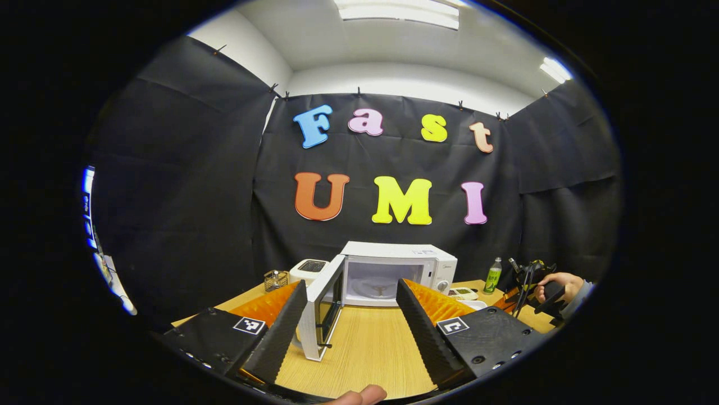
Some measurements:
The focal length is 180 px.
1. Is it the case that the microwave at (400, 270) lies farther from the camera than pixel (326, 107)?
no
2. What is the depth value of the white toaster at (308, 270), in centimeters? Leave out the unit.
53.5
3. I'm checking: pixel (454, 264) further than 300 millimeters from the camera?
yes
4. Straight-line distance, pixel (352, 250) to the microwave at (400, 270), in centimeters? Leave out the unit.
18.5
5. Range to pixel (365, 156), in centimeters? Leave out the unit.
99.1
